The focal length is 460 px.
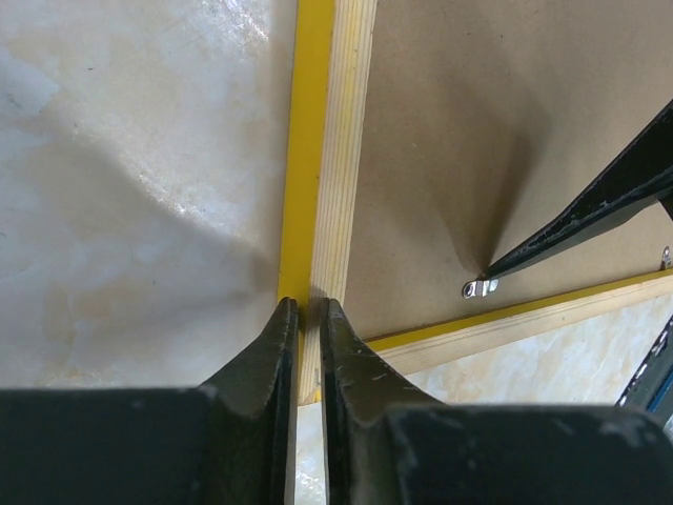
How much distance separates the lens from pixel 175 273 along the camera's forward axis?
13.6 centimetres

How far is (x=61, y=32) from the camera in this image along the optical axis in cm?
10.3

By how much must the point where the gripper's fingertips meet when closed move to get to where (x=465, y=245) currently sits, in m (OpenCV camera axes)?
(0.065, -0.022, 0.055)

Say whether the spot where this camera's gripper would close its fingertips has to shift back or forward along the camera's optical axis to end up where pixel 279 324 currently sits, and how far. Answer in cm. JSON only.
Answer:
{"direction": "back", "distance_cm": 3.2}

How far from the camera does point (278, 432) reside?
0.242 ft

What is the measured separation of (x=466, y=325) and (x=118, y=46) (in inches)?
7.02

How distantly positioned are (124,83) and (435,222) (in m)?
0.125

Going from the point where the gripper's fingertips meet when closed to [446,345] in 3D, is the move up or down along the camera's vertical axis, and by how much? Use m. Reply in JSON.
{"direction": "down", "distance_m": 0.023}

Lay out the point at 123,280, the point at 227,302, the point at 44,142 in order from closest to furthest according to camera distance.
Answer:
the point at 44,142, the point at 123,280, the point at 227,302

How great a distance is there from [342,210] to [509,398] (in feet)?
0.646

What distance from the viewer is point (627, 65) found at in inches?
9.43

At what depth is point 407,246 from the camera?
0.603 feet

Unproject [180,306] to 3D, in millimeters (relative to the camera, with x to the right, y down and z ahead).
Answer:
(-49, 17, 140)

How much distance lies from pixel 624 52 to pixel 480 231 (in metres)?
0.125

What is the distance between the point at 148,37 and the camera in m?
0.115

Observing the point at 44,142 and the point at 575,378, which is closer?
the point at 44,142

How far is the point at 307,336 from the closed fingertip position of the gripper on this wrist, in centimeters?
0.9

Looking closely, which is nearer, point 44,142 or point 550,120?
point 44,142

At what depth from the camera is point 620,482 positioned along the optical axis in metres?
0.030

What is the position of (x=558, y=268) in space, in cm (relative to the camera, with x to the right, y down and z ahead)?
(12.1, 0.9, 25.5)

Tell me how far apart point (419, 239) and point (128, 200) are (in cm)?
11.1

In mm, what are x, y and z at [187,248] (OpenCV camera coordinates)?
(-45, -1, 136)

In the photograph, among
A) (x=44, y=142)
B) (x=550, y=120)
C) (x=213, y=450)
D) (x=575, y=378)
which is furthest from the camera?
(x=575, y=378)

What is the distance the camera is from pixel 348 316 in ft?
0.579

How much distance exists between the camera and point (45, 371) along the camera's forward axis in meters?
0.122

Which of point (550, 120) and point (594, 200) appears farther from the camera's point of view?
point (550, 120)

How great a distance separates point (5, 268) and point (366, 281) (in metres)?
0.117
